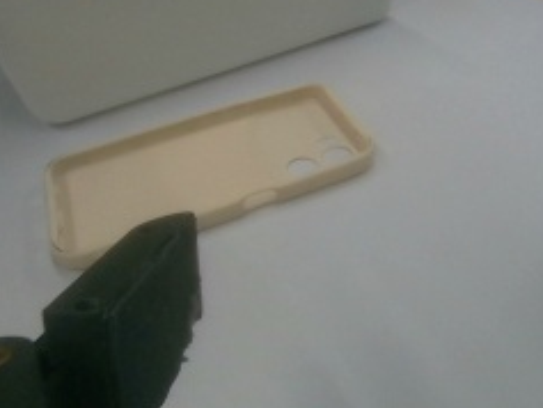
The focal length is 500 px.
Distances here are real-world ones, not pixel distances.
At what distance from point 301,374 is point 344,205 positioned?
91 mm

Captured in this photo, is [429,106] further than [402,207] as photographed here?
Yes

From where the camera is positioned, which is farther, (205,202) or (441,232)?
(205,202)

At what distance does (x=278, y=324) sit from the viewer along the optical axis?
0.206m

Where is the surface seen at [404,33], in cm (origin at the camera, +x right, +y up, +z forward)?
(9.9, 12.8, 36.3)

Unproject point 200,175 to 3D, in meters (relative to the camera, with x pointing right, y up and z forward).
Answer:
(-0.037, 0.015, 0.276)

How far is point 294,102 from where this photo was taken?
31.3 cm

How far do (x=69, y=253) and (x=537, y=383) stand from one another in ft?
0.683

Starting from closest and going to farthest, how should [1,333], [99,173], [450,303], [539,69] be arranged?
[450,303], [1,333], [99,173], [539,69]

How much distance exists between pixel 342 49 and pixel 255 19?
6.8cm

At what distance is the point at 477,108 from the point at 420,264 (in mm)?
128

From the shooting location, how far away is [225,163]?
0.919ft

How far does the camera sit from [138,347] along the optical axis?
7.3 centimetres

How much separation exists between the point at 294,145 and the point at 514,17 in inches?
8.78

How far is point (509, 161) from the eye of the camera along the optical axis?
0.255 metres

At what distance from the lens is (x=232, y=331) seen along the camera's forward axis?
0.207 meters

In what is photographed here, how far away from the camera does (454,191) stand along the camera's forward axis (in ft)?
0.805

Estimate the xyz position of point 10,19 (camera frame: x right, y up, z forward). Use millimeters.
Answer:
(-132, 94, 272)

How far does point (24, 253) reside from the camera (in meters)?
0.255

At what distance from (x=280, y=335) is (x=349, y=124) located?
13.4 cm

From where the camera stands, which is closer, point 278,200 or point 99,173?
point 278,200

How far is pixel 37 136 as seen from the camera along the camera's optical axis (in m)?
0.321

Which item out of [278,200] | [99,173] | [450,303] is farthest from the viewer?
[99,173]
